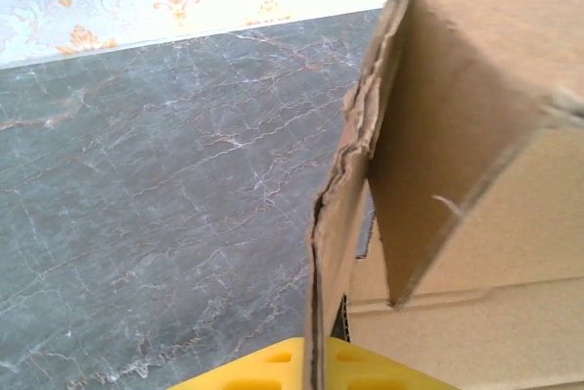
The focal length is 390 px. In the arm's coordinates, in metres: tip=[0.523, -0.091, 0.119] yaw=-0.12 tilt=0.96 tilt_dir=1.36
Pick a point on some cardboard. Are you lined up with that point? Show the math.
Cardboard: at (483, 138)
Spot straight below the gripper: (290, 389)
Offset right in the image ~ 0.021 m
Offset up in the image ~ 0.024 m
Image right, in the arm's axes = (cos(yaw), sin(yaw)) = (cos(-0.12), sin(-0.12)) = (0.993, -0.120)
Image up, in the arm's axes = (-sin(yaw), cos(yaw)) = (0.120, 0.993)
Move = offset right * image right + offset up * image up = 0.021 * (0.993, -0.120) + 0.024 * (0.120, 0.993) = (0.024, 0.021) m
Goal = tip + move = (0.523, -0.091) + (0.024, 0.021) = (0.547, -0.070) m
Length of the move = sqrt(0.024**2 + 0.021**2) = 0.032 m
Lined up (within 0.02 m)? 0.032 >= 0.02, so no
